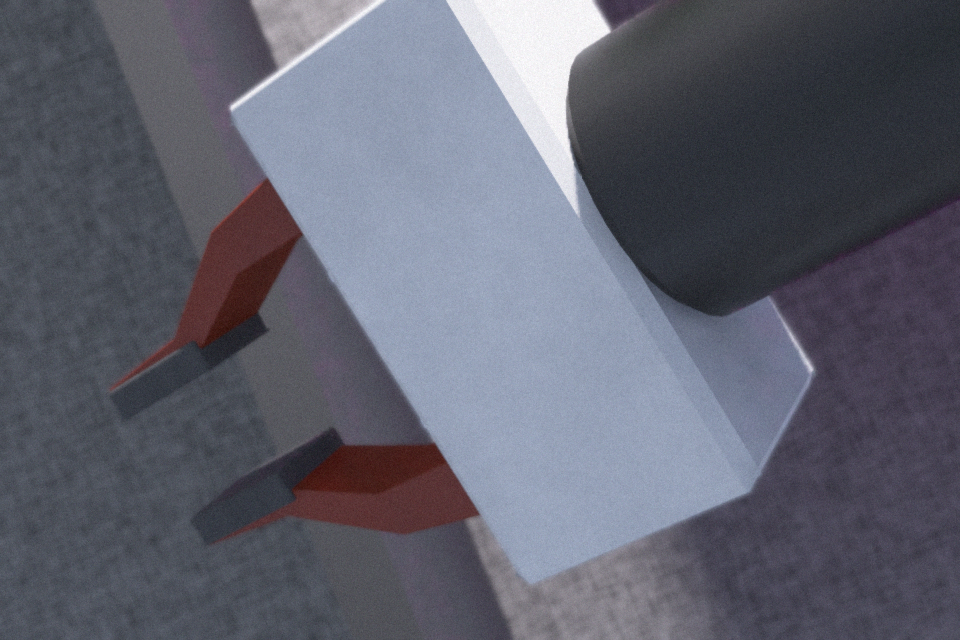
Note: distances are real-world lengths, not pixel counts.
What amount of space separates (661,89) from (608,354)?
0.161 ft

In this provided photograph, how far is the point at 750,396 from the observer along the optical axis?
28.6 cm

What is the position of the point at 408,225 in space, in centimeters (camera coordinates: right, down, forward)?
(-1.3, -1.7, 28.3)

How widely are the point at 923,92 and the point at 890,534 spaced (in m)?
1.134

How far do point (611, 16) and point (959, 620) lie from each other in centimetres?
60.2

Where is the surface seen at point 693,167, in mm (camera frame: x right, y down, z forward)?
(36, -25, 256)

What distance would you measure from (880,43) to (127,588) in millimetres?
1165

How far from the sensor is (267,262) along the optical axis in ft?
1.091

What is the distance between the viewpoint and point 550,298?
0.907 feet

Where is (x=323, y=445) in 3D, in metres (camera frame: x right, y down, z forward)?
(-0.036, 0.029, 0.350)

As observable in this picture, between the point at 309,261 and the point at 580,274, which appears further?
the point at 309,261

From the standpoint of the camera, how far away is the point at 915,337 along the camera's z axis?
1326 mm

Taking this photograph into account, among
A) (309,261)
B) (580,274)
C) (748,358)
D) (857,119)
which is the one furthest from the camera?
(309,261)

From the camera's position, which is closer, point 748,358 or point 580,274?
point 580,274

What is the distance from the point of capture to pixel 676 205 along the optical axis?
26.0 centimetres

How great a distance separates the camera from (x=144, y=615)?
4.293 ft

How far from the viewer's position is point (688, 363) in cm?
27.3

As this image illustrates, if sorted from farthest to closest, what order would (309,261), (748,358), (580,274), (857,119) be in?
(309,261) → (748,358) → (580,274) → (857,119)

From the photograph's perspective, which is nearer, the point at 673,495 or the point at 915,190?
the point at 915,190

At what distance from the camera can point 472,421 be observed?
29.2 centimetres

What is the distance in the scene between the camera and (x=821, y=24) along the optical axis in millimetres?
242

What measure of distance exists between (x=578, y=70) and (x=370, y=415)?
38.7cm

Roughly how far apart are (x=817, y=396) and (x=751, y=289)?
108.0 cm
